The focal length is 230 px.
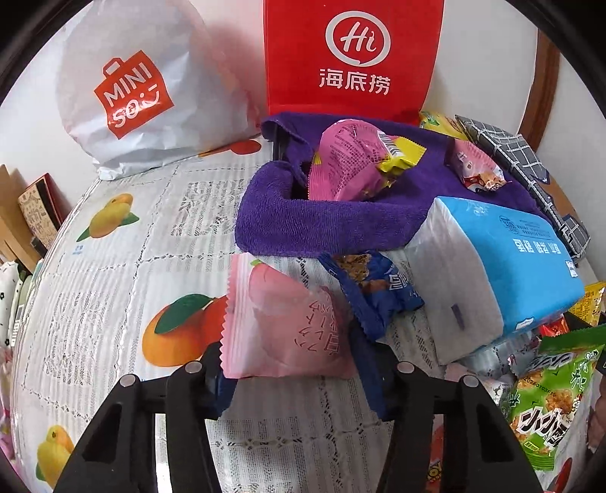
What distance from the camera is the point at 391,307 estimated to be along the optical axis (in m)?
0.122

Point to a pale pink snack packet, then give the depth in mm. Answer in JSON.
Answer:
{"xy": [282, 322], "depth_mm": 93}

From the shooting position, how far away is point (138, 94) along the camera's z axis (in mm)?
159

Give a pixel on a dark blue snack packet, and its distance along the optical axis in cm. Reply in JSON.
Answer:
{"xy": [373, 292], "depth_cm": 12.6}

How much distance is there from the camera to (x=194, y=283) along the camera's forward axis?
0.140 meters

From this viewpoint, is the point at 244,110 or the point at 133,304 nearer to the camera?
the point at 133,304

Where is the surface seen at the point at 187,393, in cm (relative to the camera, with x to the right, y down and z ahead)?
(-3.6, 4.2, 6.0)

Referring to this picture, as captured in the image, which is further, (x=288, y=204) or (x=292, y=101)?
(x=292, y=101)

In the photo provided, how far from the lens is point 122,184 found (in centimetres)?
22.0

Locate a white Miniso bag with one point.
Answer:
(144,87)

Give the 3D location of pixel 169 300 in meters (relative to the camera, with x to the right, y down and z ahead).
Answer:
(-0.082, 0.024, 0.131)

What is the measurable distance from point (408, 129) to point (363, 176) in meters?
0.205

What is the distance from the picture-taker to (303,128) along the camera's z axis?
0.265 meters

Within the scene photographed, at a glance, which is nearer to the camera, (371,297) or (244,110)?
(371,297)

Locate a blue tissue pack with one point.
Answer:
(500,262)

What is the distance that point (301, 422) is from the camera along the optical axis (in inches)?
3.68

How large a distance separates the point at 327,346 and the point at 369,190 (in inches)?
4.84

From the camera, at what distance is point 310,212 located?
0.132 m

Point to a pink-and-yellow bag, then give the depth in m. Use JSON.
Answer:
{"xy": [352, 159], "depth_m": 0.150}

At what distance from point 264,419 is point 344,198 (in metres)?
0.145

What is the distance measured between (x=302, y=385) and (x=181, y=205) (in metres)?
0.178

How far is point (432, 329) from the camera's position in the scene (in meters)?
0.121

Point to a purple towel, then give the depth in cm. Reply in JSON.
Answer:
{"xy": [314, 224], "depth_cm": 13.7}
